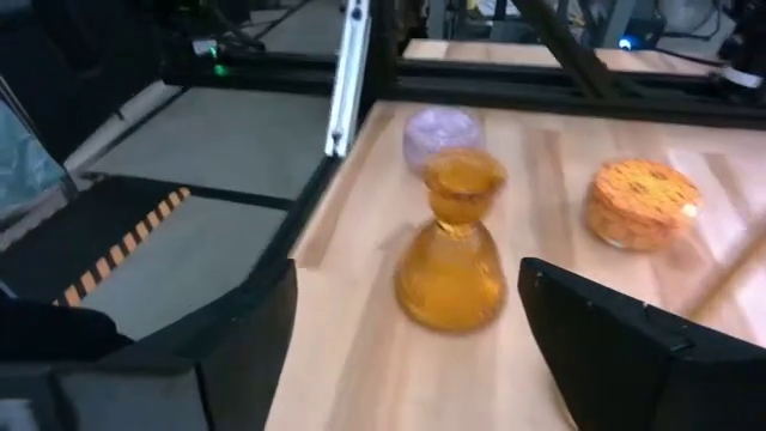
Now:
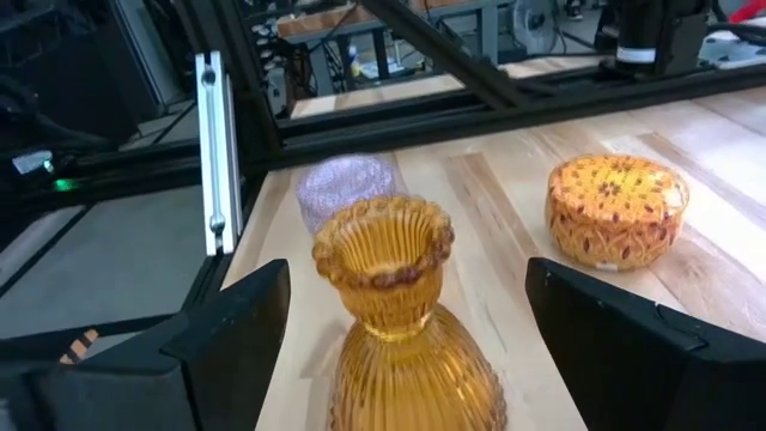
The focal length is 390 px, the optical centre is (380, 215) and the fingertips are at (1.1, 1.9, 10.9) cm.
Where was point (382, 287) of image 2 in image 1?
[457, 199]
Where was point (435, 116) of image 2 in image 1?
[529, 88]
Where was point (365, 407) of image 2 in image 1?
[423, 273]
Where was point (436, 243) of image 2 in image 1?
[494, 186]
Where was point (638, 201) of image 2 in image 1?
[656, 204]
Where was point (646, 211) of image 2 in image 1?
[658, 212]
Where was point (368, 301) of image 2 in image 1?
[445, 203]
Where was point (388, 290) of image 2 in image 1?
[460, 201]
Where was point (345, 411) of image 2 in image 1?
[409, 273]
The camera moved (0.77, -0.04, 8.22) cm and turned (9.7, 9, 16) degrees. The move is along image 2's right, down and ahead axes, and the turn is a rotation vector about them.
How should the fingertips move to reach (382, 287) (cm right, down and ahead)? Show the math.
In image 1: (457, 199)
Lens distortion: small
With the camera's turn undone = (457, 199) rotated by (-9.7, -9, -16) degrees = (397, 252)
Shift in y = 252 - 287 = -35 px
Pixels from centre = 252 - 215 = 37 px
Depth = (focal length * move down - pixels from centre * move ahead) / shift = (390 * (-0.04) - 37 * 8.22) / (-35) = (-15.6 - 304.14) / (-35) = -319.74 / (-35) = 9.1 cm
Right of the camera = (x - centre x) * depth / focal length = (382 - 380) * 9.1 / 390 = 0.0 cm
Down from the camera = (y - centre y) * depth / focal length = (287 - 215) * 9.1 / 390 = 1.7 cm
From the fingertips = (right, down, depth) - fingertips = (0.0, 1.7, 9.1) - (1.1, 1.9, 10.9) = (-1.1, -0.2, -1.8) cm
Between the fingers? yes
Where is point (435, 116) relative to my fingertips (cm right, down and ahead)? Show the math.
In image 1: (529, 88)
Lens distortion: small, but there's too little parallax to triangulate reliably
Estimated depth ~ 34.9 cm
Right of the camera = (x - centre x) * depth / focal length = (435 - 380) * 34.9 / 390 = 4.9 cm
Down from the camera = (y - centre y) * depth / focal length = (116 - 215) * 34.9 / 390 = -8.9 cm
From the fingertips = (right, down, depth) - fingertips = (4.9, -8.9, 34.9) - (1.1, 1.9, 10.9) = (3.8, -10.8, 24.0) cm
Between the fingers? no
